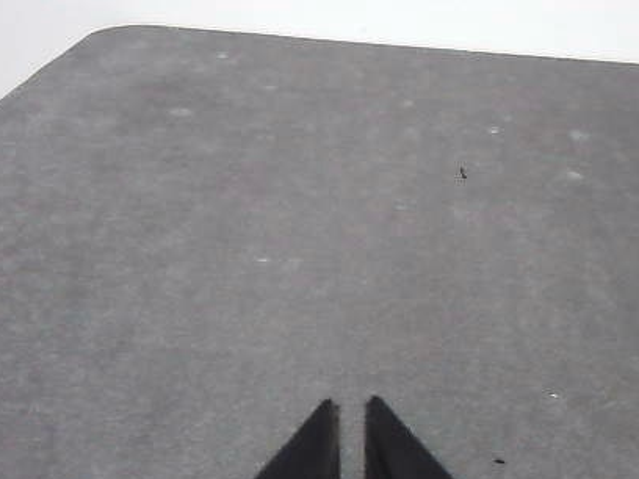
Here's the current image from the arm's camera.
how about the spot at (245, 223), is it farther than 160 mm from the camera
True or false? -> true
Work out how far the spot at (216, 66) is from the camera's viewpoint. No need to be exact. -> approx. 63 cm
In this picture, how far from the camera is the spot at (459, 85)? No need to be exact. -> approx. 62 cm
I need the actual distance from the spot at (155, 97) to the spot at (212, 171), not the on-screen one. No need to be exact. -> approx. 13 cm
